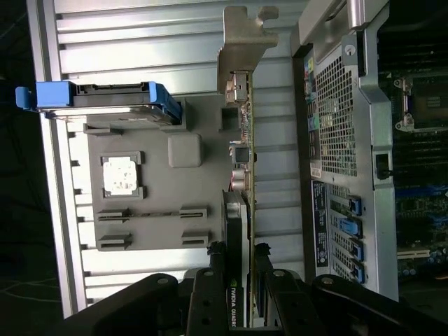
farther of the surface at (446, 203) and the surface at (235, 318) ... the surface at (446, 203)
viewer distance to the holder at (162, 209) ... 38 cm
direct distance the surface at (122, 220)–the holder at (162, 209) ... 5 cm
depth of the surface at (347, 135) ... 25 cm
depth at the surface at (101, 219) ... 36 cm
